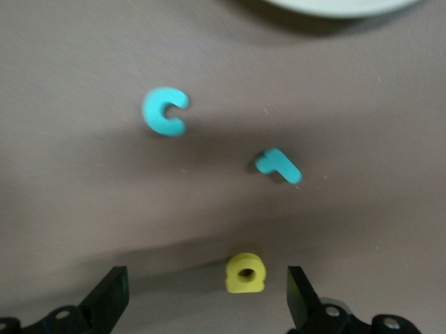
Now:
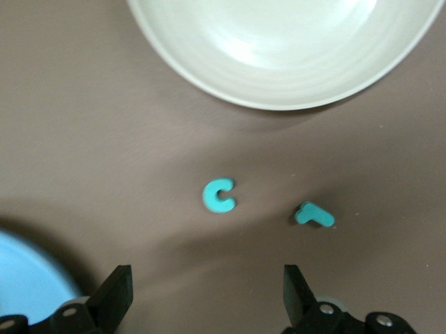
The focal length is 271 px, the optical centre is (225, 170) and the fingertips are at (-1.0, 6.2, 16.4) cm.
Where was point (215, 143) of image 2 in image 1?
[175, 38]
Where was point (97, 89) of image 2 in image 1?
out of view
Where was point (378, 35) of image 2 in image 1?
out of view
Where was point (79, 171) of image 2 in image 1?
out of view
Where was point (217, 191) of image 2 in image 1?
[164, 105]
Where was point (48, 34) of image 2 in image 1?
out of view
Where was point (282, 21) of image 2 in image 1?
out of view
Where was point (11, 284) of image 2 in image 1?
out of view
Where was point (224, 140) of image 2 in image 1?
[189, 37]
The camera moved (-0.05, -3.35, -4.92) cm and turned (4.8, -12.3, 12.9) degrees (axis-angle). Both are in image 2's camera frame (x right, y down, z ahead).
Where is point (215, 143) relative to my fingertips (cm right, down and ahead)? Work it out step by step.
Same point in image 1: (175, 38)
Lens distortion: small
Without the rotation = (175, 38) rotated by (-4.8, 12.3, -12.9) degrees = (210, 75)
Parallax in y = 75 - 143 = -68 px
Pixels from centre = 75 - 170 = -95 px
Depth = (focal length × move down - pixels from centre × move ahead) / parallax = (271 × (-3.35) - (-95) × (-4.92)) / (-68) = (-907.85 - 467.4) / (-68) = -1375.25 / (-68) = 20.2 cm
Right of the camera = (x - centre x) × depth / focal length = (215 - 225) × 20.2 / 271 = -0.7 cm
Down from the camera = (y - centre y) × depth / focal length = (143 - 170) × 20.2 / 271 = -2.0 cm
Offset = (right, down, depth) - fingertips = (-0.7, -2.0, 20.2) - (-1.0, 6.2, 16.4) = (0.3, -8.2, 3.8) cm
Between the fingers? no
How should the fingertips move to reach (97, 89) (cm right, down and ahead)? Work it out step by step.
Same point in image 1: out of view, so can't triangulate
Depth by eye ≈ 19.6 cm
Right of the camera = (x - centre x) × depth / focal length = (97 - 225) × 19.6 / 271 = -9.3 cm
Down from the camera = (y - centre y) × depth / focal length = (89 - 170) × 19.6 / 271 = -5.9 cm
Offset = (right, down, depth) - fingertips = (-9.3, -5.9, 19.6) - (-1.0, 6.2, 16.4) = (-8.3, -12.1, 3.2) cm
Between the fingers? no
